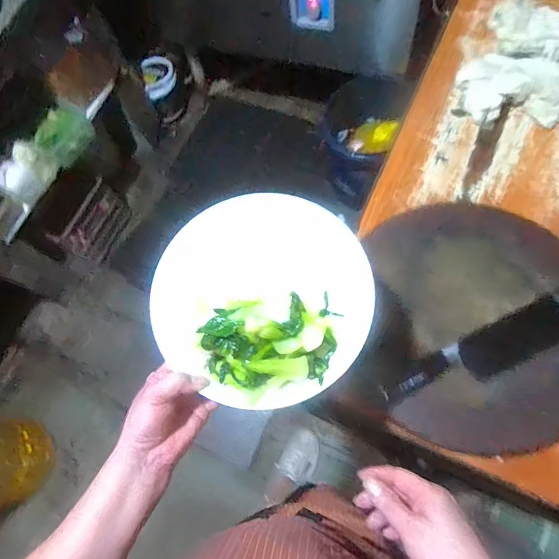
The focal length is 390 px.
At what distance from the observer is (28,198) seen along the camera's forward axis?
1319 millimetres

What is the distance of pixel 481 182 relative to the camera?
2.285ft

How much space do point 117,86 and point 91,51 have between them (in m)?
0.193

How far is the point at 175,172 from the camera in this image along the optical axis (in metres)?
1.945

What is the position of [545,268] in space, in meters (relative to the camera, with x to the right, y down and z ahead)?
(0.387, -0.015, 0.589)

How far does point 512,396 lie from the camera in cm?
53.9

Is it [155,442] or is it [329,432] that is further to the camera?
[329,432]

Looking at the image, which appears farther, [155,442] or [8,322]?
[8,322]

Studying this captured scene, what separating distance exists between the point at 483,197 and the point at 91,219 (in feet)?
4.833

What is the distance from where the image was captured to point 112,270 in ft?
5.585

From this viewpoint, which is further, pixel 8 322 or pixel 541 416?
pixel 8 322

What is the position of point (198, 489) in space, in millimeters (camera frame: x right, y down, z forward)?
(-275, 710, 1259)

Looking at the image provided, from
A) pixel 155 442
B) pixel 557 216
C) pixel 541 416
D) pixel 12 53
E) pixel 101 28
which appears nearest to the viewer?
pixel 155 442

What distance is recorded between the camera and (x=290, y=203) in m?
0.469

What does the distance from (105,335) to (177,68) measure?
121.7cm

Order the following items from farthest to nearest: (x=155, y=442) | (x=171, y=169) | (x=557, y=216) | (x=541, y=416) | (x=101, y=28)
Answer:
(x=171, y=169), (x=101, y=28), (x=557, y=216), (x=541, y=416), (x=155, y=442)

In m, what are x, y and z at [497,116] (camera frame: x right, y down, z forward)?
(0.386, -0.289, 0.731)

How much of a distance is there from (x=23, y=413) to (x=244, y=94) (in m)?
1.686

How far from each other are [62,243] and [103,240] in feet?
0.570

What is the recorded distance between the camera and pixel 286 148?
1845 mm

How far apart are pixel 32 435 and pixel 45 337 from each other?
39.6cm

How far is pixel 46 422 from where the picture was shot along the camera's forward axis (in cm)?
147.6

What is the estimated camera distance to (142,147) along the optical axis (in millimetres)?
1839
